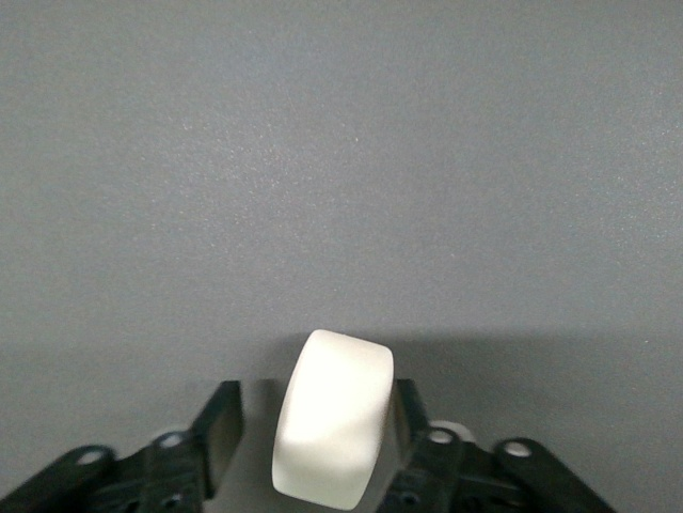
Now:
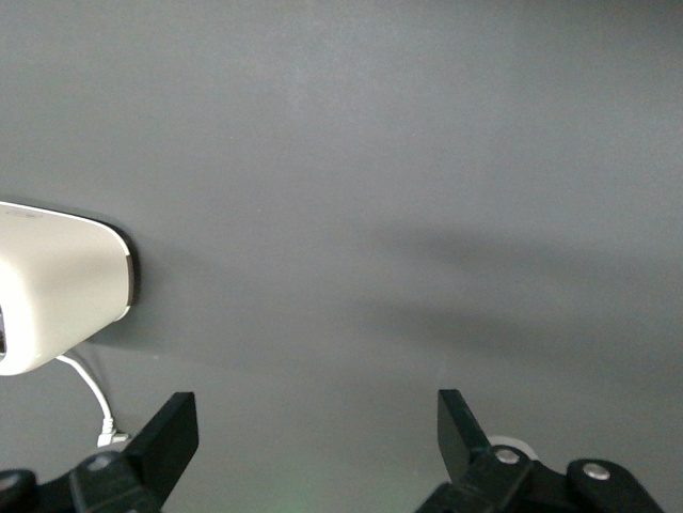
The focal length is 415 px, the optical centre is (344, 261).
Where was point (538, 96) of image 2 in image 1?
[620, 19]
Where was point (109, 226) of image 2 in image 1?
out of view
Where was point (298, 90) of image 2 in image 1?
[56, 81]
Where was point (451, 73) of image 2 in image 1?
out of view
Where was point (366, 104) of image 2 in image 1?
[225, 90]
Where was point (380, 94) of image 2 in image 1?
[255, 64]
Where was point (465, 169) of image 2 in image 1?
[493, 207]
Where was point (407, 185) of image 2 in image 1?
[356, 268]
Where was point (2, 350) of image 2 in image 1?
out of view
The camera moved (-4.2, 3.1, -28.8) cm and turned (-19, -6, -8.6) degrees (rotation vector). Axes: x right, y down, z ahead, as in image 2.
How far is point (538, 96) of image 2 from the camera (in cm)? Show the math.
In image 1: (620, 19)
Lens distortion: small
With the camera's turn undone = (620, 19) rotated by (19, 6, 8.6) degrees = (855, -188)
Parallax in x = 855 − 538 = 317 px
Pixels from centre = 855 − 344 = 511 px
Depth = (focal length × move right − pixels from centre × move ahead) / parallax = (415 × (-4.2) − 511 × (-28.8)) / 317 = (-1743 − (-14716.8)) / 317 = 12973.8 / 317 = 40.9 cm
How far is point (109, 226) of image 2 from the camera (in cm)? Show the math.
In image 1: out of view, so can't triangulate
Depth ≈ 52.0 cm
